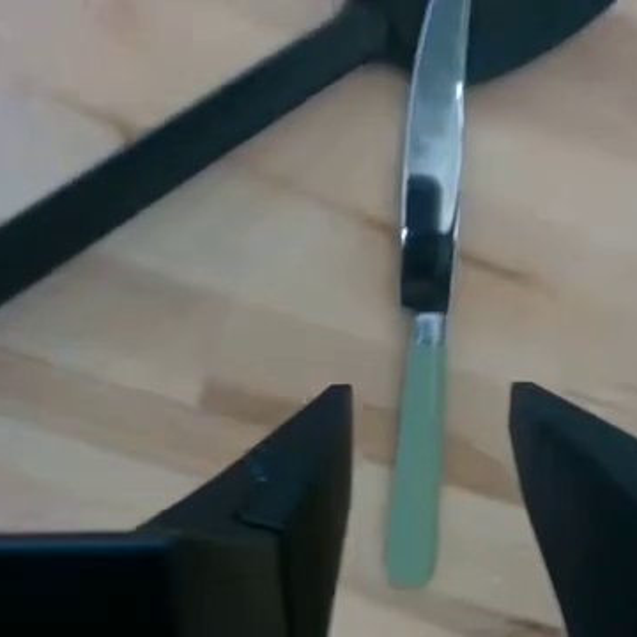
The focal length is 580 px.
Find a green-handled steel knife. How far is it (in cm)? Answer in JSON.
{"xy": [423, 319], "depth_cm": 20.2}
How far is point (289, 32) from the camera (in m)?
0.189
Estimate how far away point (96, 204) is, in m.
0.178
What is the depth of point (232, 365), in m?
0.206
